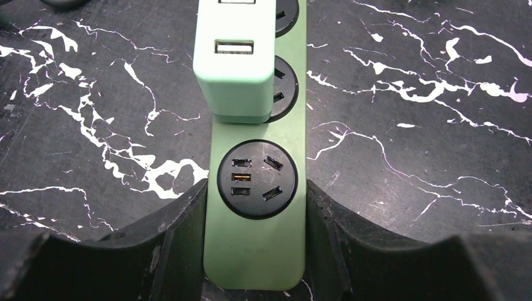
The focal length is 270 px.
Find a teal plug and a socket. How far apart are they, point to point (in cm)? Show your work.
Teal plug: at (233, 68), depth ≈ 8.2 cm
Socket: at (257, 184), depth ≈ 12.0 cm
Gap in the image plane ≈ 4.0 cm
Depth gap = 12.0 - 8.2 = 3.8 cm
Straight-line distance = √(gap in the image plane² + depth gap²) = √(4.0² + 3.8²) = 5.5 cm
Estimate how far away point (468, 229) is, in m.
0.149
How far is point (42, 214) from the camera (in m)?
0.149
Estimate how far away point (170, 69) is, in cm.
16.6
